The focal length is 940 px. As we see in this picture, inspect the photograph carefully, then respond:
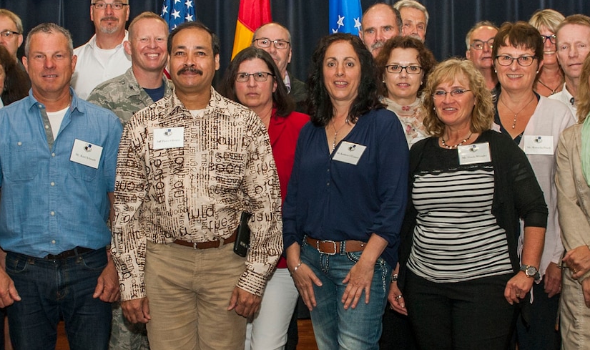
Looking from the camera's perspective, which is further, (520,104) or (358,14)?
(358,14)

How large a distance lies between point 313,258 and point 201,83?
0.70m

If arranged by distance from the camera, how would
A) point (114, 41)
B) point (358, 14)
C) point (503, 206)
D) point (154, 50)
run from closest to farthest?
point (503, 206), point (154, 50), point (114, 41), point (358, 14)

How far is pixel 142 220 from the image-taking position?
3.15m

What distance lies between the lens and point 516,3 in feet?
21.6

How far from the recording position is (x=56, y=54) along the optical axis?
3223 mm

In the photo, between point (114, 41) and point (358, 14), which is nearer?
point (114, 41)

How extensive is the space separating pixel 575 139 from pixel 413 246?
65cm

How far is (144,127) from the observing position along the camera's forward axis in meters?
3.12

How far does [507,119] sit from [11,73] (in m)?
2.22

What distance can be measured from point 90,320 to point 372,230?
102cm

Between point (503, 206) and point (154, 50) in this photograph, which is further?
point (154, 50)

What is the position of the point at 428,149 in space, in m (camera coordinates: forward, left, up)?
(3.14, -0.45, 0.08)

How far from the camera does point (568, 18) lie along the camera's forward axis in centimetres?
368

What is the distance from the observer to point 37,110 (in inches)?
127

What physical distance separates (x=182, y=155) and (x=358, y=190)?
59 cm

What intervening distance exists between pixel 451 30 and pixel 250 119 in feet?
12.2

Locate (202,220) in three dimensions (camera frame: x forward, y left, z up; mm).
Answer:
(3079, 306, -148)

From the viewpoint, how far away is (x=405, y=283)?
320cm

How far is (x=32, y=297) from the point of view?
3196mm

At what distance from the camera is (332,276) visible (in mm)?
3131

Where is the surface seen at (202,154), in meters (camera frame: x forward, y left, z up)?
(3.08, 0.30, 0.07)

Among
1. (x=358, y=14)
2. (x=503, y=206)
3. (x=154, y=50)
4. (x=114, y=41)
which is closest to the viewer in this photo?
(x=503, y=206)
